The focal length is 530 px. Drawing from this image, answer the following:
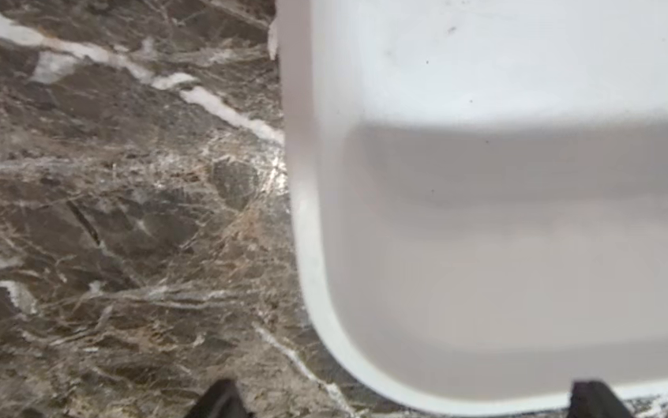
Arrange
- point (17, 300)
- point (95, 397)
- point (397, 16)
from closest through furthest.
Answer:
point (397, 16) → point (17, 300) → point (95, 397)

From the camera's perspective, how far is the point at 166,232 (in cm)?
18.3

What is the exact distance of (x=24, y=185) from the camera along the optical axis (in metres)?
0.172

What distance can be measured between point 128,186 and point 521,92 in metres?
0.123

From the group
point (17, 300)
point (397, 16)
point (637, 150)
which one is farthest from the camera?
point (17, 300)

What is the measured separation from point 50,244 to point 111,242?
1.8cm

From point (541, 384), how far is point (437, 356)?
0.087 ft

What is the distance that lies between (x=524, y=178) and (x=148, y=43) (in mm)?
122

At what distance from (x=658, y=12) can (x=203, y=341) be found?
18.4cm

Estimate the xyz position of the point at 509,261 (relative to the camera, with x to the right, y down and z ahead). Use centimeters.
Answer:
(5.5, 1.5, 16.4)

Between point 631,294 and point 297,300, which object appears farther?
point 297,300

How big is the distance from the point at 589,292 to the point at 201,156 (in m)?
0.121

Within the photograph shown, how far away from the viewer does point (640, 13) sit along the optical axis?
143 mm

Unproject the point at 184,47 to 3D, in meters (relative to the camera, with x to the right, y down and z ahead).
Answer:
(-0.041, -0.043, 0.150)

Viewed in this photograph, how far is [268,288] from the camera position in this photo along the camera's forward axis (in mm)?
196

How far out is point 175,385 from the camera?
0.217 metres

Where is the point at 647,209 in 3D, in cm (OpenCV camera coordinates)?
(10.9, 0.1, 17.4)

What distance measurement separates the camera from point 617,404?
87mm

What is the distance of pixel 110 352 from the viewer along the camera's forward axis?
20.7cm

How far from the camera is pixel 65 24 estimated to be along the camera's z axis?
14.7cm

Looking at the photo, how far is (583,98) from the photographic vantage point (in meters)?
0.158

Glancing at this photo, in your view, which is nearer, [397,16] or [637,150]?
[397,16]

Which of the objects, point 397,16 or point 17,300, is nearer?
point 397,16
